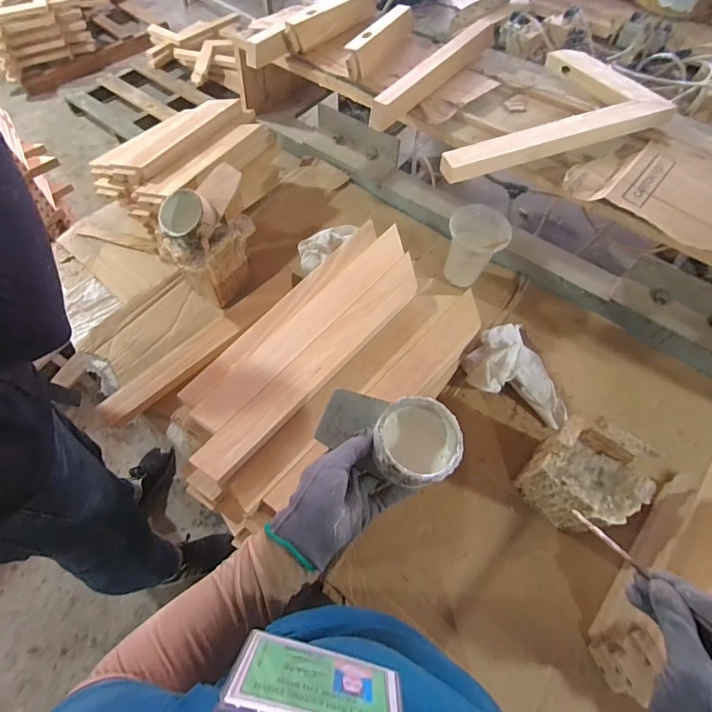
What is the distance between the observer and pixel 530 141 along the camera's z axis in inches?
28.20

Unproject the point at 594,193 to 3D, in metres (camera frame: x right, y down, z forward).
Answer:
(0.381, -0.265, 0.686)

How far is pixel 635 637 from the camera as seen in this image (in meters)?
0.571

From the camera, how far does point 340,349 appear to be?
587 millimetres

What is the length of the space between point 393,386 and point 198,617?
1.151ft

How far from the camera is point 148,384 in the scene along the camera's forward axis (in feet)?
2.443

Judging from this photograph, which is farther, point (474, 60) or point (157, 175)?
point (474, 60)

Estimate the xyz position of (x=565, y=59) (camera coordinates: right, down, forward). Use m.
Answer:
(0.456, -0.654, 0.910)

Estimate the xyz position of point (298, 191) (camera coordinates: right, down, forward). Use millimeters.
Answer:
(-147, -414, 1020)

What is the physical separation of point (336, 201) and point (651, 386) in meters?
0.758

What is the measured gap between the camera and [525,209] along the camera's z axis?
6.891 ft

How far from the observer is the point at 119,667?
1.135ft

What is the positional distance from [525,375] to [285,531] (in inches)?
21.67

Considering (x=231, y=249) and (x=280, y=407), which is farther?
(x=231, y=249)

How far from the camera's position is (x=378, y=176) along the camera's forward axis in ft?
3.303

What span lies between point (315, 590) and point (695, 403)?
764 millimetres

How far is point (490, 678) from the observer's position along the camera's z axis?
2.036 ft

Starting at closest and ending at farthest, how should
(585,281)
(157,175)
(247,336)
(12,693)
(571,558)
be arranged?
(247,336) < (571,558) < (157,175) < (585,281) < (12,693)

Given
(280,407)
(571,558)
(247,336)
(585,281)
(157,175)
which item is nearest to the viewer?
(280,407)

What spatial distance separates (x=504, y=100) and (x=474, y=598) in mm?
893

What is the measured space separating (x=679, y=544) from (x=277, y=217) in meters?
0.927

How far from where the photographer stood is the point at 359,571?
666mm
